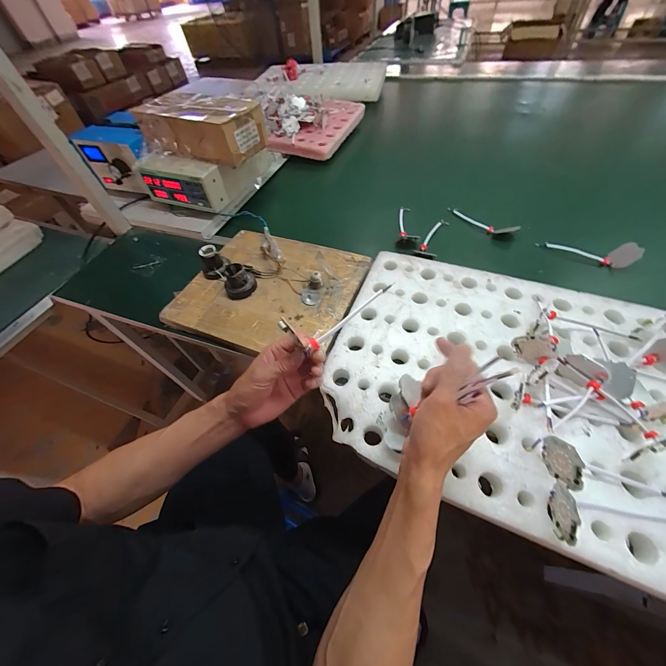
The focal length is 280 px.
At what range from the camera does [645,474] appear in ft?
1.01

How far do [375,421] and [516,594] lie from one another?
2.836 ft

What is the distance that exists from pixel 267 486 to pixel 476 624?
0.71 metres

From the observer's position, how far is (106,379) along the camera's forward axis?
132.8cm

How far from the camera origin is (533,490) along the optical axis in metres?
0.31

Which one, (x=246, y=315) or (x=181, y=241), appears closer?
(x=246, y=315)

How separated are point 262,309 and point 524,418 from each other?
431 millimetres

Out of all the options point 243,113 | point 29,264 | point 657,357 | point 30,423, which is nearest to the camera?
point 657,357

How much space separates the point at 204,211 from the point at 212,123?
184 mm

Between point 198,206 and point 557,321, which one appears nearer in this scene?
point 557,321

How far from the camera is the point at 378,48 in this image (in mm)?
1656

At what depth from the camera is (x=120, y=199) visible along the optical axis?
30.84 inches

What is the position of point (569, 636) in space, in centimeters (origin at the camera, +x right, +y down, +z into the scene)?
(60.5, 77.6, 71.5)

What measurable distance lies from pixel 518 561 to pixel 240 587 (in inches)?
35.01

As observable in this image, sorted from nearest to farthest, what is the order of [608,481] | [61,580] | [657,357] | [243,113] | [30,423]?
[61,580] → [608,481] → [657,357] → [243,113] → [30,423]

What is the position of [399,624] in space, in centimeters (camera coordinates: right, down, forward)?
(5.7, 25.0, 24.0)

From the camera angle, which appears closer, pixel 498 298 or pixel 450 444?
pixel 450 444

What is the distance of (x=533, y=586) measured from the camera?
2.548ft

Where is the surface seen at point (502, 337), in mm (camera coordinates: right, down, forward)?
(256, 6, 422)

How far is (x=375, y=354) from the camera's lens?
42.4 cm

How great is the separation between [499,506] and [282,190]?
35.79 inches

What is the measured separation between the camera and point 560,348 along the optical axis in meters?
0.39

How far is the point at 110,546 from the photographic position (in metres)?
0.29
